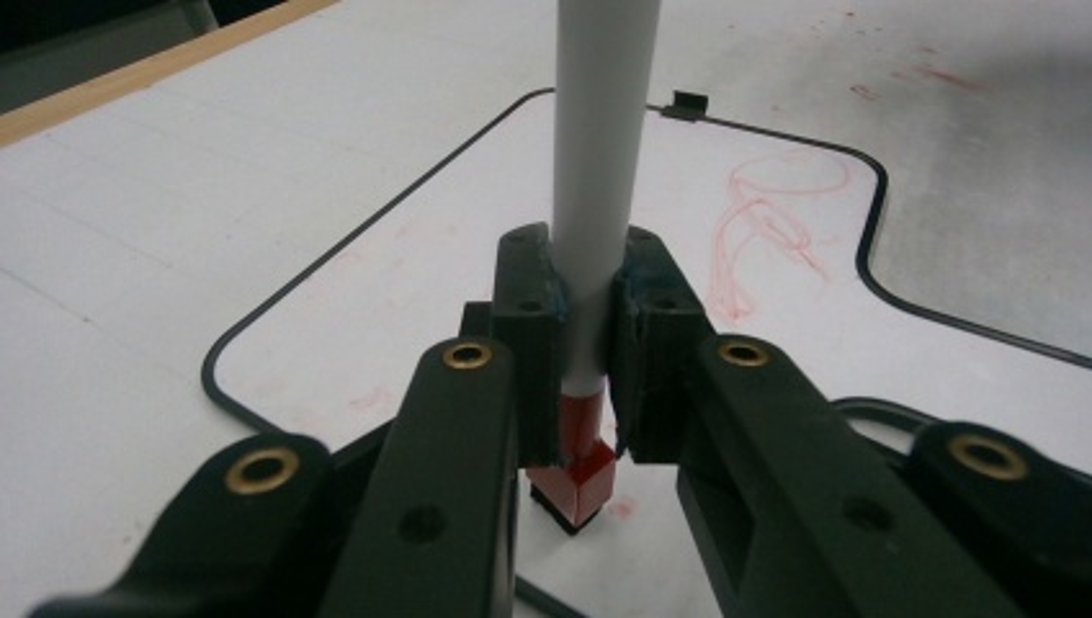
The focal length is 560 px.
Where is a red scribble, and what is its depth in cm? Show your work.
Position in the image: (761, 220)
Edge pixels: (716, 224), (811, 244)
Apparent span = √((811 − 716)² + (244 − 224)²) = 97 px
Physical span ≈ 3.2 cm
Distance from the camera = focal length × physical span / apparent span = 560 × 3.2 / 97 = 18.5 cm
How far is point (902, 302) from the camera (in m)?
0.165
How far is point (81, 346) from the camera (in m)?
0.175
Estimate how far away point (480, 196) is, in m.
0.215
